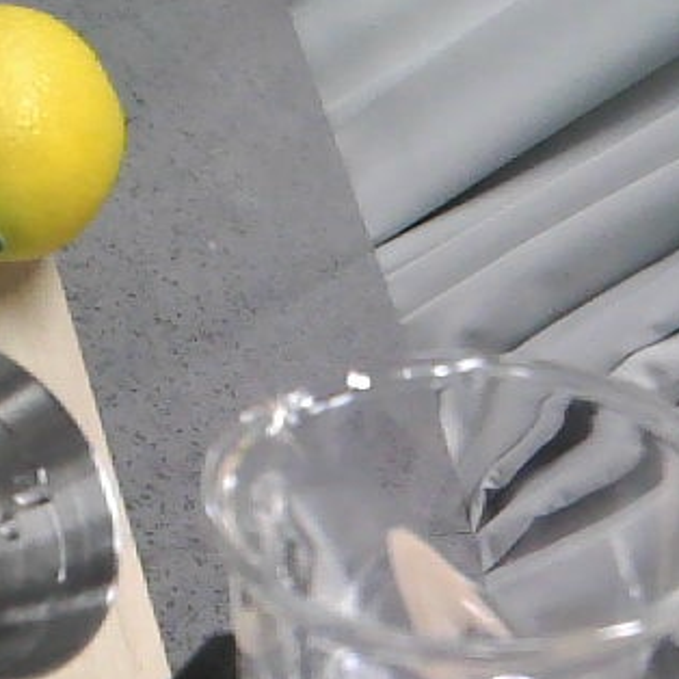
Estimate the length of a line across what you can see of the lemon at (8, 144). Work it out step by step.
True span: about 7.5 cm
Opposite edges: (8, 5), (8, 260)
Span in pixels = 260 - 5 = 255 px
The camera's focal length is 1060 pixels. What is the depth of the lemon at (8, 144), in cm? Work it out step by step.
Distance = focal length * true span / span in pixels = 1060 * 7.5 / 255 = 31.2 cm
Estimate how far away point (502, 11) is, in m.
0.678
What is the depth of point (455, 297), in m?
0.676
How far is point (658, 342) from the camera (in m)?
0.609
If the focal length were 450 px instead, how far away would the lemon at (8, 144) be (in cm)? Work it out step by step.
Distance = focal length * true span / span in pixels = 450 * 7.5 / 255 = 13.2 cm
